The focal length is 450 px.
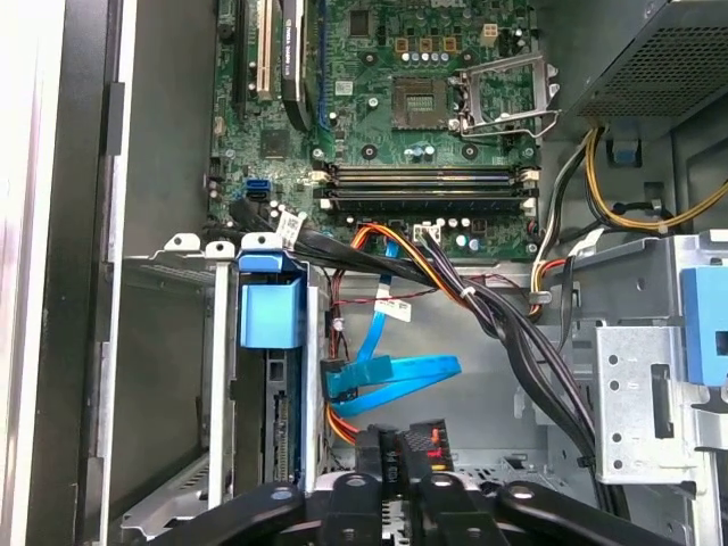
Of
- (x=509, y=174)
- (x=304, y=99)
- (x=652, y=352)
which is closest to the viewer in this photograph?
(x=652, y=352)

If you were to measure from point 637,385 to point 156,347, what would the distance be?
0.244 m

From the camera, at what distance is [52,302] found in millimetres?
173

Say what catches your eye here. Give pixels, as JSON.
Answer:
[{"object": "blue flat cable", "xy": [394, 382]}]

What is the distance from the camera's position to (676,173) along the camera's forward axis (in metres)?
0.337

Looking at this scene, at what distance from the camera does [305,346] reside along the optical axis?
0.198 m

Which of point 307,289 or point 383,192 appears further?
point 383,192

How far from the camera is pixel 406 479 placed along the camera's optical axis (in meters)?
0.129

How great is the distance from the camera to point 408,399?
0.335 m

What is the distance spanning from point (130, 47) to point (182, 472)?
218 mm

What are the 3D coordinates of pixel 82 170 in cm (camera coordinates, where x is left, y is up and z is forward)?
(11.1, 4.3, 17.8)

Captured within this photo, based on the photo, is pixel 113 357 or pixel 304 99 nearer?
pixel 113 357

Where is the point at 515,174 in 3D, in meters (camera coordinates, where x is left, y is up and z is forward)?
(-0.109, 0.073, 0.318)

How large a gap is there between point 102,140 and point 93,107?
0.045ft

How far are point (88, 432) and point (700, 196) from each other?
1.279 feet

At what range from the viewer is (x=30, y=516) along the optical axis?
0.542ft

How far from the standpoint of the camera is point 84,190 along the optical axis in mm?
177

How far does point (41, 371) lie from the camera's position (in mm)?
170
